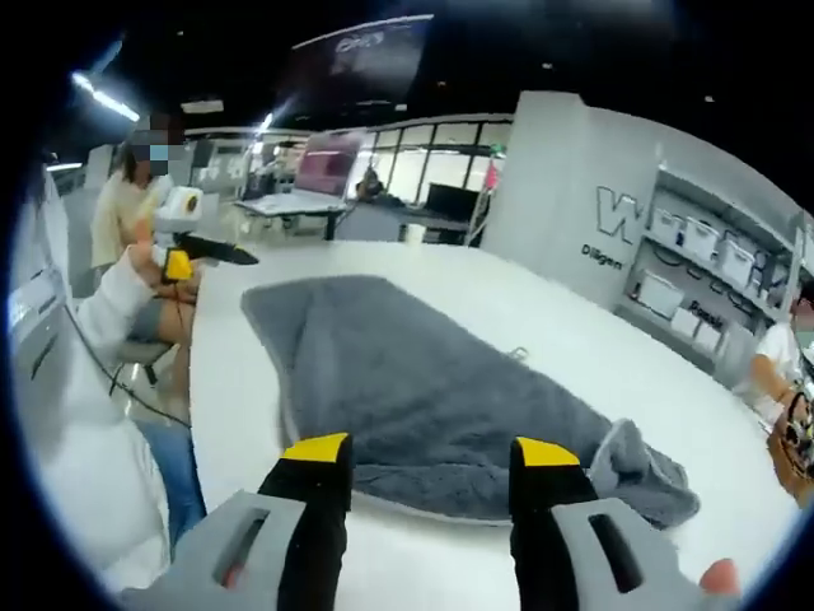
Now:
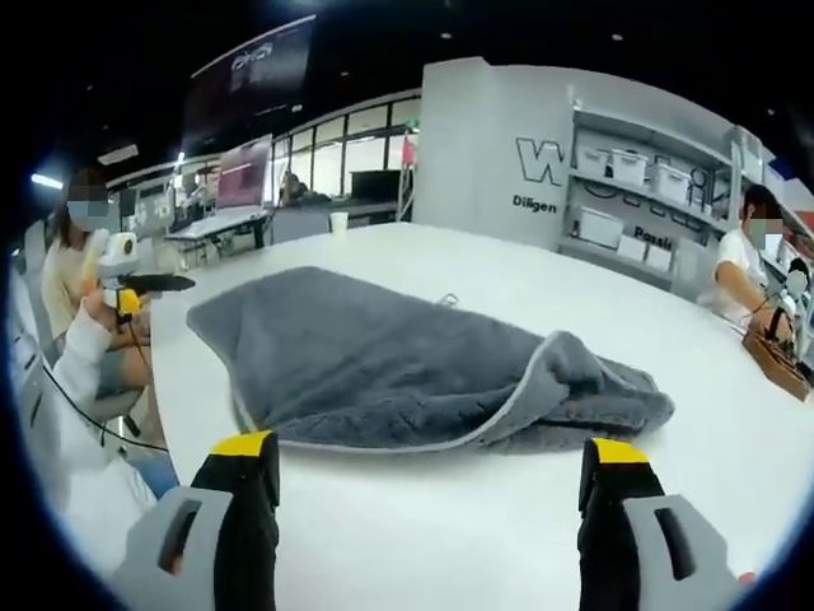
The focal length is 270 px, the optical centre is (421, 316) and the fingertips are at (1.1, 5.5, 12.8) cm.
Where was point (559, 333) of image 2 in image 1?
[624, 421]
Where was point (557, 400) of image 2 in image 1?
[608, 487]
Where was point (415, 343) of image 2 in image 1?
[490, 397]
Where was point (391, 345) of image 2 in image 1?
[466, 395]
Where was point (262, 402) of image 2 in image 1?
[317, 429]
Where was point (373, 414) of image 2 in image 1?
[444, 479]
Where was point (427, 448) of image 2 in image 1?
[491, 522]
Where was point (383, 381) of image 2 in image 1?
[452, 435]
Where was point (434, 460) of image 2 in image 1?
[495, 533]
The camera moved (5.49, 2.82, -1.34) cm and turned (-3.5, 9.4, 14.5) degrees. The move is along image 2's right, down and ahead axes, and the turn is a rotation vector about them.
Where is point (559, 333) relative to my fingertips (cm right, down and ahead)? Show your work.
Match in image 1: (624, 421)
Lens distortion: too large to triangulate
Depth ≈ 25.5 cm
Right of the camera ≈ 14.4 cm
Down from the camera ≈ 1.7 cm
From the fingertips = (right, down, depth) - fingertips = (14.4, 1.7, 25.5) - (1.1, 5.5, 12.8) = (13.3, -3.8, 12.7) cm
Between the fingers? no
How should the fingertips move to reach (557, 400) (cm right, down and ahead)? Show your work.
Match in image 1: (608, 487)
Lens distortion: too large to triangulate
Depth ≈ 22.1 cm
Right of the camera ≈ 12.7 cm
Down from the camera ≈ 7.8 cm
From the fingertips = (right, down, depth) - fingertips = (12.7, 7.8, 22.1) - (1.1, 5.5, 12.8) = (11.6, 2.3, 9.3) cm
Between the fingers? no
